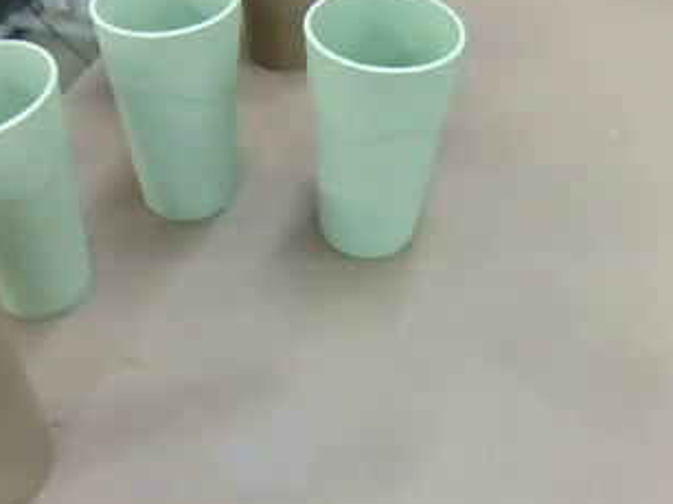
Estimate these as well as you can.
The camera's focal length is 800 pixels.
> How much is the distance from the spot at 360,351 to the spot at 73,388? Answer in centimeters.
17.7 cm
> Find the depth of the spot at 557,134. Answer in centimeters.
63.2 cm
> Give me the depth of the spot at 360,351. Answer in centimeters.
48.3 cm
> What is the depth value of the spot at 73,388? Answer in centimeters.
45.6 cm
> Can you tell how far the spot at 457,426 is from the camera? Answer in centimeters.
45.2 cm
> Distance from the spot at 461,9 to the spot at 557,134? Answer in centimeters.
19.1 cm
